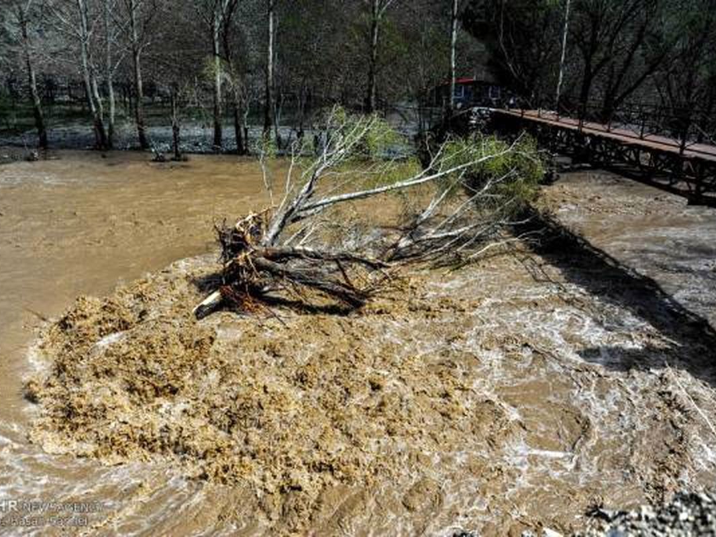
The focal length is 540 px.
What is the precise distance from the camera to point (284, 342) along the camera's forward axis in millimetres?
10334

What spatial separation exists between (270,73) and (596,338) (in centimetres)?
2448

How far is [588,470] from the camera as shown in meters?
7.32

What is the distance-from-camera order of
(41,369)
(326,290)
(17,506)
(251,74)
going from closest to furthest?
(17,506)
(41,369)
(326,290)
(251,74)

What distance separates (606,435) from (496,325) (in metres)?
3.53

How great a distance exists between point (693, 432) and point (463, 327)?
4.35m

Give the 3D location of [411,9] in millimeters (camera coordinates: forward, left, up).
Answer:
(43732, -4359, 21008)

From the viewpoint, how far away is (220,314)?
37.0ft

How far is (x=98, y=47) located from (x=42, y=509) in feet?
134

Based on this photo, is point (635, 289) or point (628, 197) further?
point (628, 197)

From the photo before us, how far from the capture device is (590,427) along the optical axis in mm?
8196

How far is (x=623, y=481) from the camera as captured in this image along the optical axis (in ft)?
23.4

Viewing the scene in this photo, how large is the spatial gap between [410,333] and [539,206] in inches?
469

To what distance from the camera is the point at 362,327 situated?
36.1ft

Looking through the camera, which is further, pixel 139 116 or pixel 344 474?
pixel 139 116

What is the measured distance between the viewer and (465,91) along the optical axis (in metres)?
39.7

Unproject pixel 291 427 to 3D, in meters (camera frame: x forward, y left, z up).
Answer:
(7.94, 0.98, -2.35)

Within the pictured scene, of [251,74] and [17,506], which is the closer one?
[17,506]

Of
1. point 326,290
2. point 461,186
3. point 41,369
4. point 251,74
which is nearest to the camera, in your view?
point 41,369

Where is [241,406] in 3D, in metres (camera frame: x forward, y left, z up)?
(8.34, 1.79, -2.13)

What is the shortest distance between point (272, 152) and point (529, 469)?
12178mm

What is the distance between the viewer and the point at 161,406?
840 cm

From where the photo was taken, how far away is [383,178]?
16.7 meters
